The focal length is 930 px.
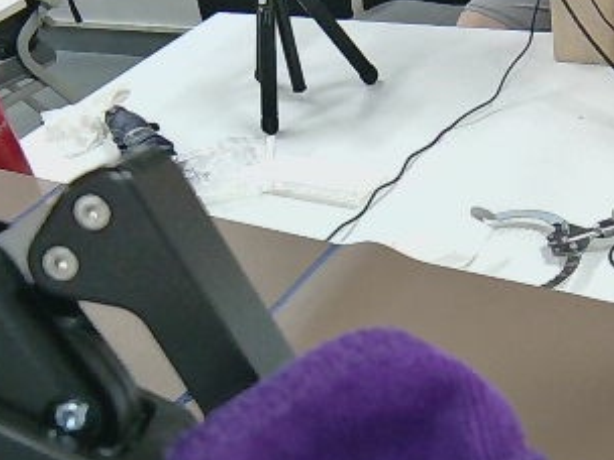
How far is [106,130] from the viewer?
1.470m

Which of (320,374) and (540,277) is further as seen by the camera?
(540,277)

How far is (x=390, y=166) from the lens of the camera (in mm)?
1210

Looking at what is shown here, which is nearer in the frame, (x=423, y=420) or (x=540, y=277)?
(x=423, y=420)

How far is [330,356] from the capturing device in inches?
5.36

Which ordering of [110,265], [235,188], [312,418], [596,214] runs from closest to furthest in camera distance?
[312,418]
[110,265]
[596,214]
[235,188]

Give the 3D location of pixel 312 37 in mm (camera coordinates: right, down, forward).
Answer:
(10, -319, 1598)

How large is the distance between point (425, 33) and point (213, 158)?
49.2cm

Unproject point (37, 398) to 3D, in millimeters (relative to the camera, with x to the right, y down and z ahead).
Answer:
(-46, 29, 159)

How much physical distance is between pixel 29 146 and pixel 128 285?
1388 mm

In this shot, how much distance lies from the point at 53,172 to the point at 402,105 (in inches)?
20.27

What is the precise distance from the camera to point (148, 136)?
4.406 feet

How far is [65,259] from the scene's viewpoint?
15.8cm

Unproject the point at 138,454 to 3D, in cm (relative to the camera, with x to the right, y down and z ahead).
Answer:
(-3.0, 4.0, 16.4)

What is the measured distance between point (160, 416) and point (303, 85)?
128.5 centimetres

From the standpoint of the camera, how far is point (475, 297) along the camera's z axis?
781 millimetres

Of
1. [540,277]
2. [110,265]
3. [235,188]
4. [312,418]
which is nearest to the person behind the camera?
[312,418]

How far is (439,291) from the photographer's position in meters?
0.800

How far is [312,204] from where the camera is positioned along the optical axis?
1.173 m

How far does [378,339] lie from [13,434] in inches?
2.55

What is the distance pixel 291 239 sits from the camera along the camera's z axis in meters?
0.922
